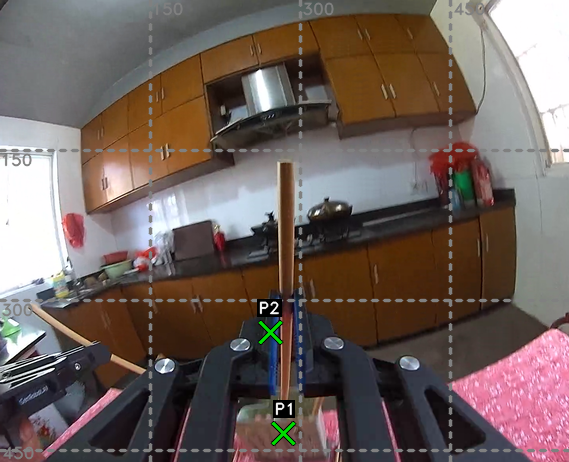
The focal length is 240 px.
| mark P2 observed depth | 8 cm |
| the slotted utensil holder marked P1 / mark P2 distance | 29 cm |
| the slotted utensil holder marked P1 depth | 25 cm |
